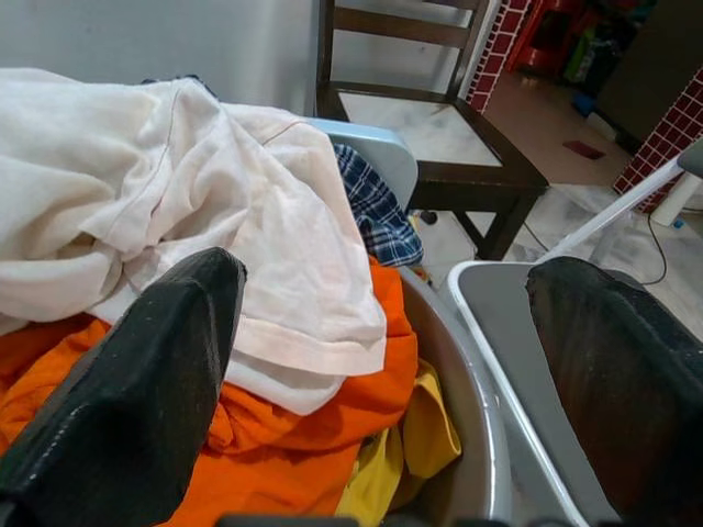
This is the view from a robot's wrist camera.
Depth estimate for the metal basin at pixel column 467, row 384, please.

About 28.9 cm.

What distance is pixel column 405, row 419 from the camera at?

It's about 30.5 cm away.

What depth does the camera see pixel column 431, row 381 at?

Estimated at 29.9 cm.

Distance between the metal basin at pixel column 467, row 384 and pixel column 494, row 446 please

Approximately 4.3 cm.

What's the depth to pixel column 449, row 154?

Somewhere near 86.2 cm.

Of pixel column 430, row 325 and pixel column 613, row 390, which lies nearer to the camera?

Pretty sure it's pixel column 613, row 390.

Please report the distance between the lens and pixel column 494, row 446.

Its depth is about 25.5 cm.

